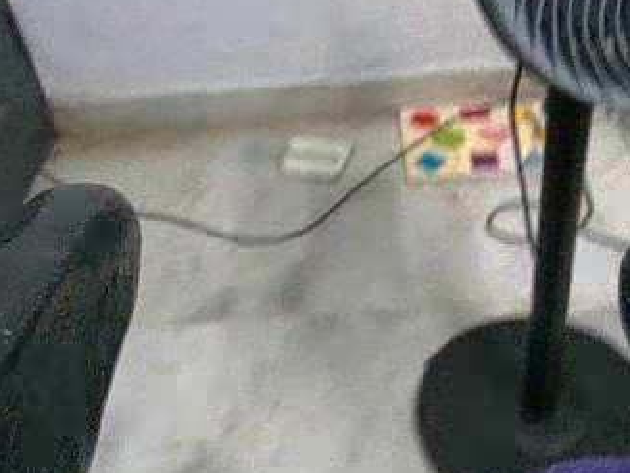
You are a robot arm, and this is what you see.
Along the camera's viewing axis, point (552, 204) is 68.9 centimetres out.
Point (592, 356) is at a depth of 93.7 centimetres.
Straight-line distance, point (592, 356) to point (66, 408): 93.9 centimetres.
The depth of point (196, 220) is 120.2 centimetres.
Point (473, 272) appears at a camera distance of 107.3 centimetres.
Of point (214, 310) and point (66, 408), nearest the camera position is point (66, 408).
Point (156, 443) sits 94.4 centimetres from the camera.
